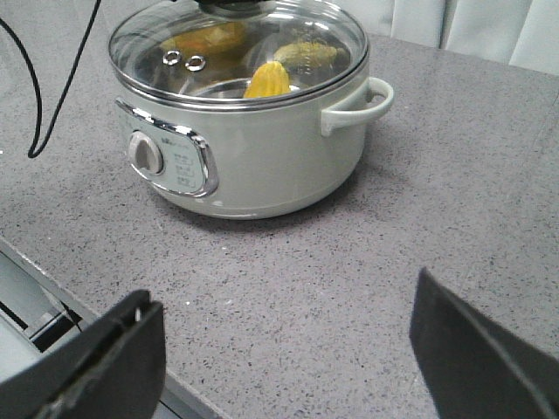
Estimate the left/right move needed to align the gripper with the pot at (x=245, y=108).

Estimate: 1.1 in left.

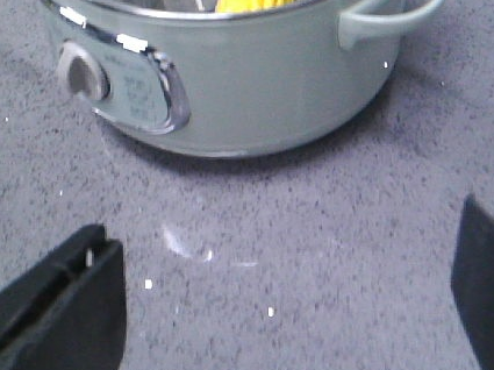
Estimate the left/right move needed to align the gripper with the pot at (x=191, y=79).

Estimate: 2.0 in left.

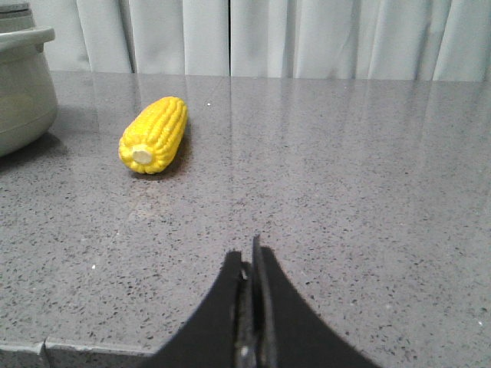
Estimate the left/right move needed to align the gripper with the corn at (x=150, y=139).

Estimate: 3.4 in left.

